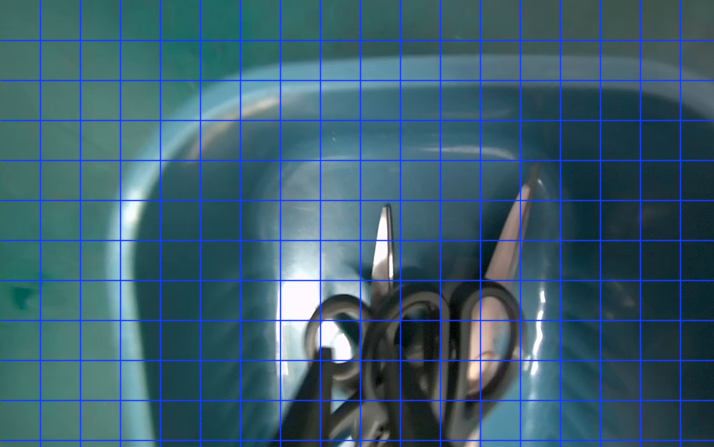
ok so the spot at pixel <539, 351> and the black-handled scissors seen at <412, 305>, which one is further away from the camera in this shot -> spot at pixel <539, 351>
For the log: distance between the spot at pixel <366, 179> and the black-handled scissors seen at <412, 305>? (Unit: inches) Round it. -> 2
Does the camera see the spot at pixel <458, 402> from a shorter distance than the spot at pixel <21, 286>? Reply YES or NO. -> YES
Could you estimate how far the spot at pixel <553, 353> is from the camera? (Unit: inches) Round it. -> 6
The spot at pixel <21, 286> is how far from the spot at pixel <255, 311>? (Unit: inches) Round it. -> 5
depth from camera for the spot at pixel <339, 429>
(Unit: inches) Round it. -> 4
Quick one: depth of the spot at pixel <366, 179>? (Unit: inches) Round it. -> 5
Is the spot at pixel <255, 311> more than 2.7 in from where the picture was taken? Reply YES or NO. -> YES
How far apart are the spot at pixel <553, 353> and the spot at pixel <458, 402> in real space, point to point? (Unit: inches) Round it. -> 3
